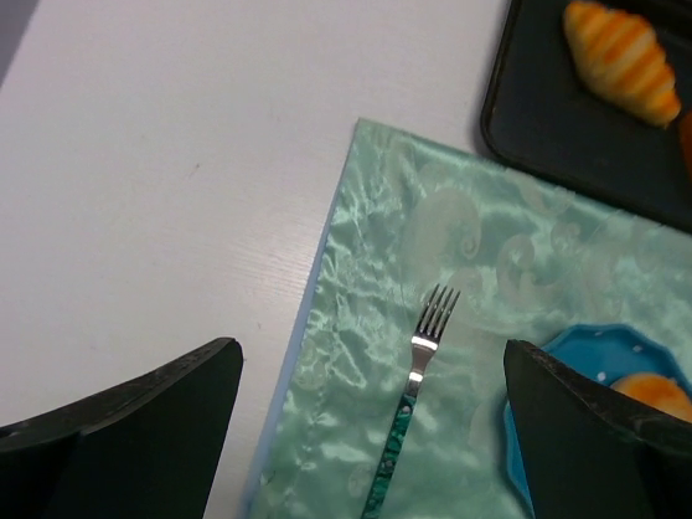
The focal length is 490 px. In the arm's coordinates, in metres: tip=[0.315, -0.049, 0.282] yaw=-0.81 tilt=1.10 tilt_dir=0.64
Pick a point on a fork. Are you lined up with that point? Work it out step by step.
Fork: at (437, 311)
Spot straight below the gripper: (309, 378)
Offset right in the picture ≈ 0.109 m
Offset up in the picture ≈ 0.061 m
Picture right, in the arm's axes = (cos(yaw), sin(yaw)) = (cos(-0.81), sin(-0.81)) = (0.689, -0.724)
Picture up, in the arm's axes = (-sin(yaw), cos(yaw)) = (0.724, 0.689)
Move = offset right * picture right + offset up * picture up = 0.109 * (0.689, -0.724) + 0.061 * (0.724, 0.689) = (0.119, -0.037) m
Goal = tip + move = (0.315, -0.049) + (0.119, -0.037) = (0.434, -0.086) m
Distance to move = sqrt(0.119^2 + (-0.037)^2) = 0.125 m
Lined up (within 0.02 m)? 0.125 >= 0.02, so no
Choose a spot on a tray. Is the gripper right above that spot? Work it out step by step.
Tray: at (547, 127)
Spot straight below the gripper: (309, 378)
Offset right in the picture ≈ 0.224 m
Offset up in the picture ≈ 0.250 m
Picture right, in the arm's axes = (cos(yaw), sin(yaw)) = (cos(-0.81), sin(-0.81)) = (0.689, -0.724)
Picture up, in the arm's axes = (-sin(yaw), cos(yaw)) = (0.724, 0.689)
Move = offset right * picture right + offset up * picture up = 0.224 * (0.689, -0.724) + 0.250 * (0.724, 0.689) = (0.335, 0.010) m
Goal = tip + move = (0.315, -0.049) + (0.335, 0.010) = (0.650, -0.039) m
Distance to move = sqrt(0.335^2 + 0.010^2) = 0.335 m
Lined up (within 0.02 m)? 0.335 >= 0.02, so no
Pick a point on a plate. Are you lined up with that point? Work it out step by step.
Plate: at (604, 353)
Spot straight below the gripper: (309, 378)
Offset right in the picture ≈ 0.269 m
Offset up in the picture ≈ 0.026 m
Picture right, in the arm's axes = (cos(yaw), sin(yaw)) = (cos(-0.81), sin(-0.81)) = (0.689, -0.724)
Picture up, in the arm's axes = (-sin(yaw), cos(yaw)) = (0.724, 0.689)
Move = offset right * picture right + offset up * picture up = 0.269 * (0.689, -0.724) + 0.026 * (0.724, 0.689) = (0.204, -0.177) m
Goal = tip + move = (0.315, -0.049) + (0.204, -0.177) = (0.519, -0.226) m
Distance to move = sqrt(0.204^2 + (-0.177)^2) = 0.270 m
Lined up (within 0.02 m)? 0.270 >= 0.02, so no
